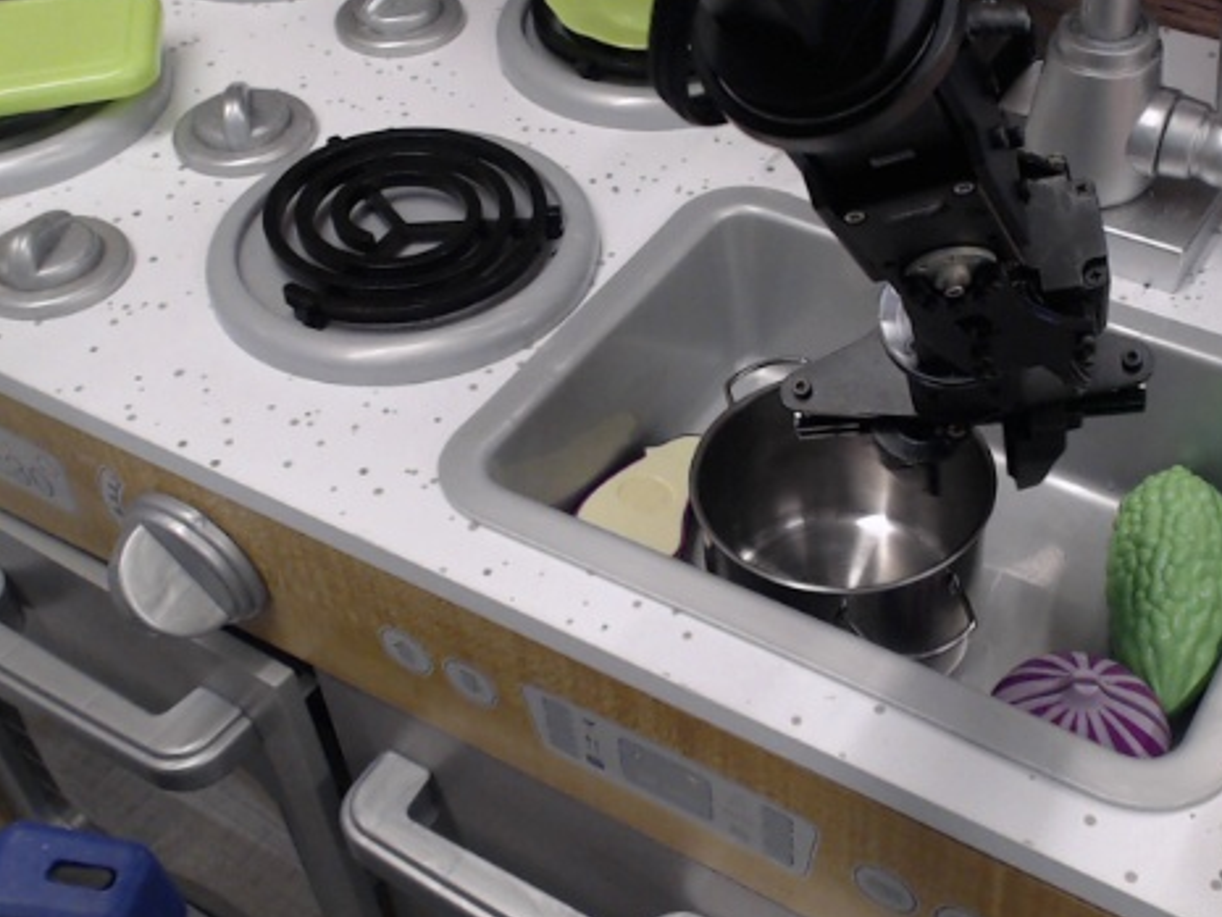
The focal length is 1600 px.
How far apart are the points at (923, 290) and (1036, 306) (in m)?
0.034
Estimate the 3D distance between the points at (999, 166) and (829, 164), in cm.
3.8
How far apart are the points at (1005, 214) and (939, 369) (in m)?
0.083
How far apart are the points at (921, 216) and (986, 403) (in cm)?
13.0
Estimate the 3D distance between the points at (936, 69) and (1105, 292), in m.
0.110
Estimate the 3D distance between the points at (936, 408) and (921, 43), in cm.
18.3
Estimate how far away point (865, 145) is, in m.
0.304
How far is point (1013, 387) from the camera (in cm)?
43.3
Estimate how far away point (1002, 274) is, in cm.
33.8
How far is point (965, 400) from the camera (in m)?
0.441
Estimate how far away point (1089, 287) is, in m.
0.369
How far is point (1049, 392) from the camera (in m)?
0.445
